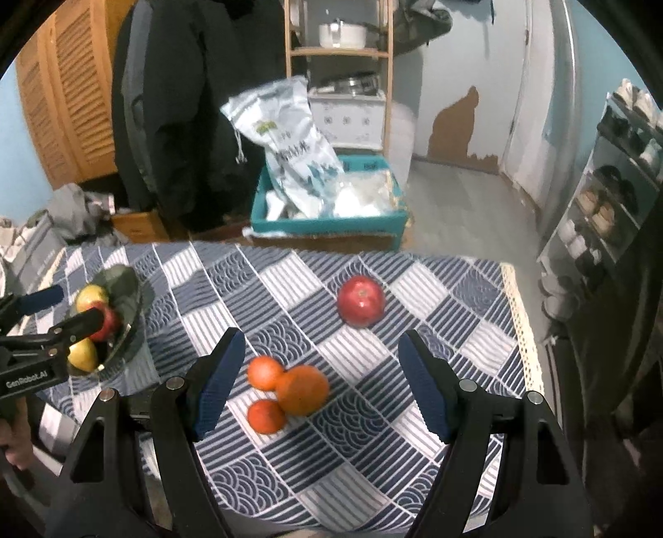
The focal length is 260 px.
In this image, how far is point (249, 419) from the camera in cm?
24.6

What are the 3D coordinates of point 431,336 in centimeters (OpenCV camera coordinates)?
(16.0, 10.0, 33.8)

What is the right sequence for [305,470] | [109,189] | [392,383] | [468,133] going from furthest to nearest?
1. [468,133]
2. [109,189]
3. [392,383]
4. [305,470]

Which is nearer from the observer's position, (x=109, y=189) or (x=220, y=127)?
(x=220, y=127)

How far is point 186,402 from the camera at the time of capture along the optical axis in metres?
0.06

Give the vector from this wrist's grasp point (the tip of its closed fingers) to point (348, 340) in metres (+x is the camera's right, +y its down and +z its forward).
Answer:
(0.038, 0.066, 0.220)

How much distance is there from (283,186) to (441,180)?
1156 millimetres

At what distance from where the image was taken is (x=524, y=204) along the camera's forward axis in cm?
119.7

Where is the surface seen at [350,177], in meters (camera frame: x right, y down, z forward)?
(0.066, -0.198, 0.535)

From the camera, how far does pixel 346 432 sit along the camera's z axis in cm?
26.2

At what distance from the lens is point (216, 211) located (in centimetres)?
85.6

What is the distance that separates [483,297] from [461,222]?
0.88 metres

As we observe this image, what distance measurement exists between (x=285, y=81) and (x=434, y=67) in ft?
3.69

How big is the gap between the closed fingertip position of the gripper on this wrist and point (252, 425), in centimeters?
19.7

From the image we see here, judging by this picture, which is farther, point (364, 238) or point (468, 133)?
point (468, 133)

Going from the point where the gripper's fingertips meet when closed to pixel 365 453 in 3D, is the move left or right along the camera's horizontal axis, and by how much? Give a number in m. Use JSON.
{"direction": "right", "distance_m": 0.051}

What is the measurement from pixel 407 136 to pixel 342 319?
937 millimetres

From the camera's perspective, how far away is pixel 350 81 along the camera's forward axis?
65.2 cm

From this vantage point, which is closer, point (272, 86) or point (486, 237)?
point (272, 86)

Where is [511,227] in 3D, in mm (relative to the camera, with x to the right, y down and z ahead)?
(1003, -210, 1060)

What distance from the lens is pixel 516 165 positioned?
123.1 centimetres

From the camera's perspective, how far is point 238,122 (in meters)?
0.46

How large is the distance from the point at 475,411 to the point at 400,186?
1230mm

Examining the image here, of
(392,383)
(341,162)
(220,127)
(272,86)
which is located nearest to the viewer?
(392,383)

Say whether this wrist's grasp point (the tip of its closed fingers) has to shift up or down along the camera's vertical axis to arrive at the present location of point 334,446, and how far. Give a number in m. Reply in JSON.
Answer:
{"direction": "down", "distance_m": 0.175}

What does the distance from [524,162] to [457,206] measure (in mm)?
697

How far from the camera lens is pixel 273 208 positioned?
613 millimetres
